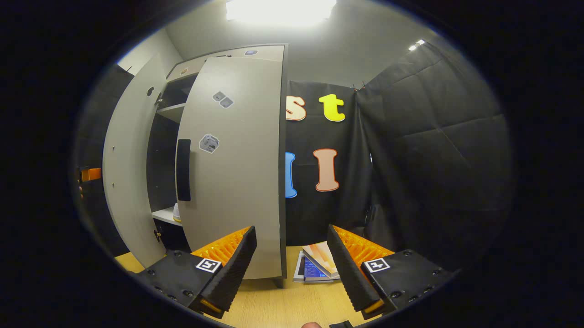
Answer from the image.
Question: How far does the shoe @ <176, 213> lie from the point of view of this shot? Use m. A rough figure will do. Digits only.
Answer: 0.33

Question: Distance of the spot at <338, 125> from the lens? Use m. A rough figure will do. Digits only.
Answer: 0.92

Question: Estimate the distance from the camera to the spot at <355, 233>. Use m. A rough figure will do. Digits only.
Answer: 0.83

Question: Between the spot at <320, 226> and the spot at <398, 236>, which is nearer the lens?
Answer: spot at <398, 236>

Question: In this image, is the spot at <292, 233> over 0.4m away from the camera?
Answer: yes

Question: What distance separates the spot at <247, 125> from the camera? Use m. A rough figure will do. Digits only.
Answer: 0.32

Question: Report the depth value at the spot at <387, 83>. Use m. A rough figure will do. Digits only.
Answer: 0.61

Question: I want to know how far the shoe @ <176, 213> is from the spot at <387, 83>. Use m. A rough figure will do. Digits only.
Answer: 1.23

